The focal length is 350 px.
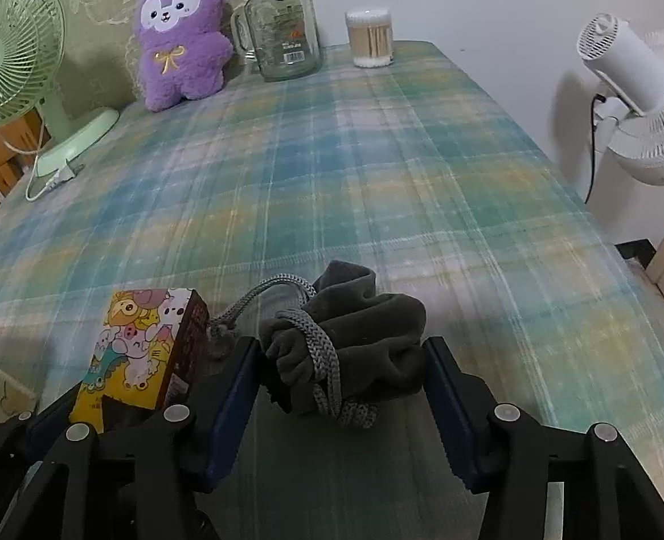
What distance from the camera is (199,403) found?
0.081 meters

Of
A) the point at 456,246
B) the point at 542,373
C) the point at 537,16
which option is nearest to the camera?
the point at 542,373

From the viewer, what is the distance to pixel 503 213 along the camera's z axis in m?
0.188

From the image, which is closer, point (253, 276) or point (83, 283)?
point (253, 276)

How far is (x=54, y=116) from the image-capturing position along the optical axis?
1.233 feet

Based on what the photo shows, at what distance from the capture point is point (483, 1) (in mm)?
390

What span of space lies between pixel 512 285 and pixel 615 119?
0.471m

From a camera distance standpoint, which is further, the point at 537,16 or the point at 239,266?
the point at 537,16

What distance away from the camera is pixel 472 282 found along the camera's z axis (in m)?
0.163

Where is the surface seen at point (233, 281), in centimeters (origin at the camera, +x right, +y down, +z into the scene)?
(-5.4, 0.6, 18.8)

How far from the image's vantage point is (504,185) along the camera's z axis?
0.668 feet

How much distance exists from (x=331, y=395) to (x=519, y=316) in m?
0.099

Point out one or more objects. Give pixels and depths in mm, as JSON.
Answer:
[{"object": "grey drawstring pouch", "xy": [361, 336], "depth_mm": 113}, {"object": "tissue pack", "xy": [139, 348], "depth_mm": 128}]

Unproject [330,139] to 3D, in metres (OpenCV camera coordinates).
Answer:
(-0.002, -0.105, 0.270)

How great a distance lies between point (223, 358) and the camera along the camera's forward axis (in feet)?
0.509

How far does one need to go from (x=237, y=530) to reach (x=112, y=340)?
9.5cm

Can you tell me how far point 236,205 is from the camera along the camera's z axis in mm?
232

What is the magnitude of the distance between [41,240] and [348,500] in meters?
0.355
